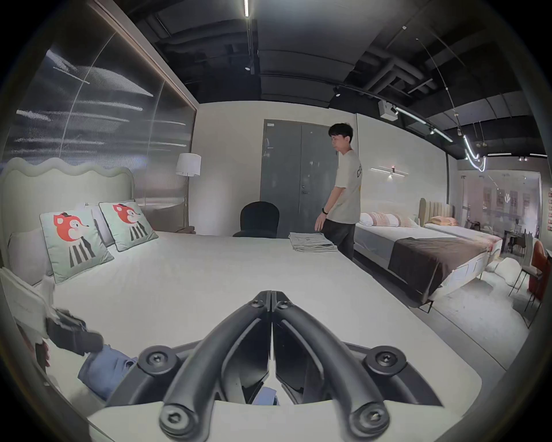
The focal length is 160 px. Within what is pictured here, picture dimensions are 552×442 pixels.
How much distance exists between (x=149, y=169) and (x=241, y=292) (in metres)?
2.018

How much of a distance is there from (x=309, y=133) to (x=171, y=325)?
320.1 cm

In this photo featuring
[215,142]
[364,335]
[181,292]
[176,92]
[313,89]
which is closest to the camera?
[364,335]

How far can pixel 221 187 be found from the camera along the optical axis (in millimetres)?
2736

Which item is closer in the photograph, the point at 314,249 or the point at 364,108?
the point at 314,249

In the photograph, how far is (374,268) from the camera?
1.828 m

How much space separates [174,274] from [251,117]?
9.646 feet

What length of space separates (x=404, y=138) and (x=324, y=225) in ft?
11.679

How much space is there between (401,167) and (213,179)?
400.2 cm

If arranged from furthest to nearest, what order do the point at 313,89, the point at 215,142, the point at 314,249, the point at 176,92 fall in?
the point at 215,142 → the point at 313,89 → the point at 176,92 → the point at 314,249

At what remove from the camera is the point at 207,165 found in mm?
2668

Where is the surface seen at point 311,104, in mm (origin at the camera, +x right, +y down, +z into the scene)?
(690, -2262, 2590)

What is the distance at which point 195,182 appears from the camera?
2.673 meters

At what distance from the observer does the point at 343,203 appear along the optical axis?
1361mm

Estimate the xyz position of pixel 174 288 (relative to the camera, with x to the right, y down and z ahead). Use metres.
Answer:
(-0.383, 0.252, 0.509)

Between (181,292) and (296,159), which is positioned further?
(296,159)

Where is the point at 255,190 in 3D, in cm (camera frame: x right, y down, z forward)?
(-35.6, -55.5, 281.1)

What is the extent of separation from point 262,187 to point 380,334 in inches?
106.55

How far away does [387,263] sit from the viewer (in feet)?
5.086

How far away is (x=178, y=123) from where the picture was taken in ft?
6.793

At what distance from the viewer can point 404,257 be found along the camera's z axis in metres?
1.286

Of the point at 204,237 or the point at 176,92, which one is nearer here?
the point at 204,237

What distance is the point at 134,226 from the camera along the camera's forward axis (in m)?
0.891
